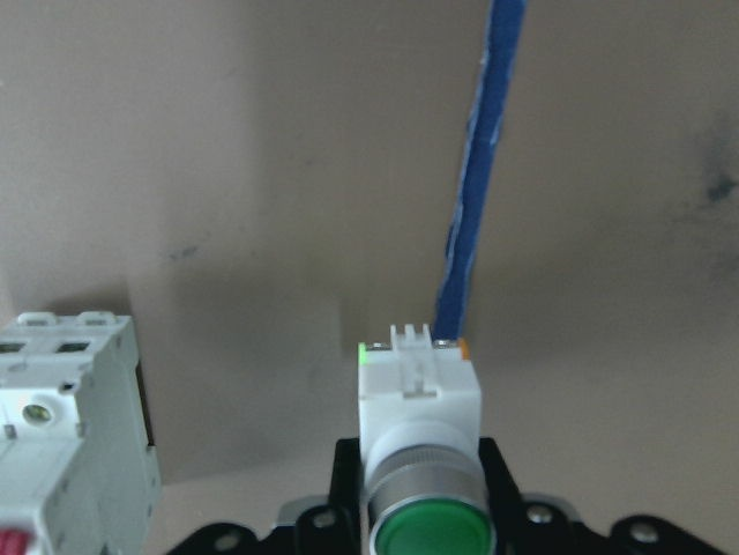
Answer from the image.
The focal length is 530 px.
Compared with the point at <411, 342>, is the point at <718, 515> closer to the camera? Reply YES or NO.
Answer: NO
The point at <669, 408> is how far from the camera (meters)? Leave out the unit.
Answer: 0.202
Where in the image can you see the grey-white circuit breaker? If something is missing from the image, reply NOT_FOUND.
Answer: <64, 427>
